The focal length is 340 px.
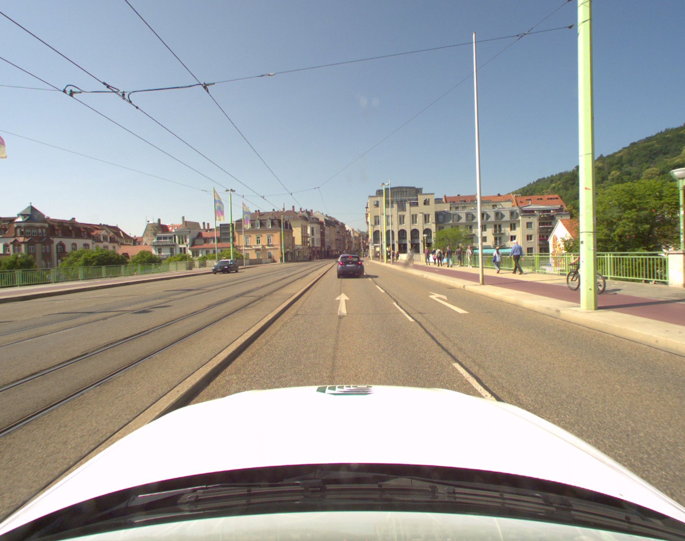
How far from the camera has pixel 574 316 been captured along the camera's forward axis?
7.30m

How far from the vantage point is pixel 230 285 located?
18.0 m

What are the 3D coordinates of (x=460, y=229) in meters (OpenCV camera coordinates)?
(24.31, -8.45, 70.70)

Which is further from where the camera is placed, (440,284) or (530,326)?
(440,284)

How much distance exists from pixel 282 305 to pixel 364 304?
8.07 feet

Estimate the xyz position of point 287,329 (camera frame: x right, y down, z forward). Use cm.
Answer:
(-112, 119, 702)

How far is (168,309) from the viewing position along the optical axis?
9.53 m

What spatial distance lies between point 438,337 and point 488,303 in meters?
4.66

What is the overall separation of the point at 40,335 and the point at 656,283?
1667 centimetres

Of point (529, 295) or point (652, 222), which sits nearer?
point (529, 295)

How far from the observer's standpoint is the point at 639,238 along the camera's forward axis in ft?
124

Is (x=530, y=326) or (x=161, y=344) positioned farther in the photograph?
(x=530, y=326)

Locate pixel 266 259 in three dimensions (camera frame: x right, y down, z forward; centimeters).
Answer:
(-1729, -247, 7726)

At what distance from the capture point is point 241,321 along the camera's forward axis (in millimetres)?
7492

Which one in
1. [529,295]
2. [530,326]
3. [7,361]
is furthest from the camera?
[529,295]

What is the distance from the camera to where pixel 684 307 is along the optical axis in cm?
723

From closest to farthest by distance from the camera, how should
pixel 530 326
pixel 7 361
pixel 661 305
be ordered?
pixel 7 361 → pixel 530 326 → pixel 661 305

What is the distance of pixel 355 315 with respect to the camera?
854cm

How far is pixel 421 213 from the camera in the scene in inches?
3054

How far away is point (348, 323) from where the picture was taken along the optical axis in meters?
7.61

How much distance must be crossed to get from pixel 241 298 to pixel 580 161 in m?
10.4

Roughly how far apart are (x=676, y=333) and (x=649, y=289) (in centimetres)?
602

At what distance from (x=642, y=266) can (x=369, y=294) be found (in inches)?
367
